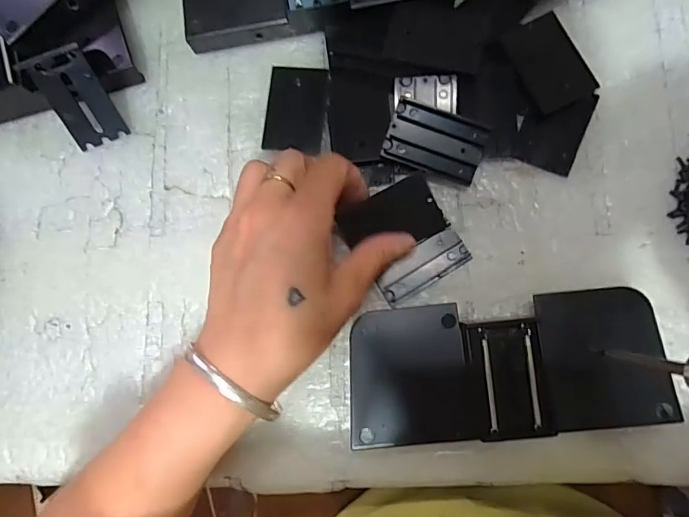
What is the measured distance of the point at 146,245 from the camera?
0.288 m

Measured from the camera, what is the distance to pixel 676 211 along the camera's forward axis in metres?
0.265

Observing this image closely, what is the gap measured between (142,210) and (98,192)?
0.031 meters

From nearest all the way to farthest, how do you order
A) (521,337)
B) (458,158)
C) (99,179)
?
(521,337) < (458,158) < (99,179)

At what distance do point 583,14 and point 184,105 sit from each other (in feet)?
0.843

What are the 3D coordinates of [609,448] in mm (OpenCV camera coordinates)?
(145, 104, 253)

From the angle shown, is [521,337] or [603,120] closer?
[521,337]

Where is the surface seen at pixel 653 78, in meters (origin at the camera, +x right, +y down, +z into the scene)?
(0.185, -0.108, 0.277)

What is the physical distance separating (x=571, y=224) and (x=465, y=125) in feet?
0.279

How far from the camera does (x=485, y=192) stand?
277 millimetres

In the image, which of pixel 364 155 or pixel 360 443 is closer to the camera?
pixel 360 443

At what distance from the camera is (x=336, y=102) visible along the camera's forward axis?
0.934 ft

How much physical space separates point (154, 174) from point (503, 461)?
26.7 cm

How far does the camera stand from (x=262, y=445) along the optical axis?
0.267 m

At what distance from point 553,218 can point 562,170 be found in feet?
0.097

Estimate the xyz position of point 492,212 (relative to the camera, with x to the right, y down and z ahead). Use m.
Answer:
(0.088, -0.027, 0.275)

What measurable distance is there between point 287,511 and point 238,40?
0.389 meters

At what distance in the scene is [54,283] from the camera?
28.9 cm

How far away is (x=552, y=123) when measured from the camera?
275 millimetres

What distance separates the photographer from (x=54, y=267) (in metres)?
0.290

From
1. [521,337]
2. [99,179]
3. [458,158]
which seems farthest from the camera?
[99,179]

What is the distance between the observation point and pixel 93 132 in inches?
11.44

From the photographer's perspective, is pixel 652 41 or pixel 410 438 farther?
pixel 652 41
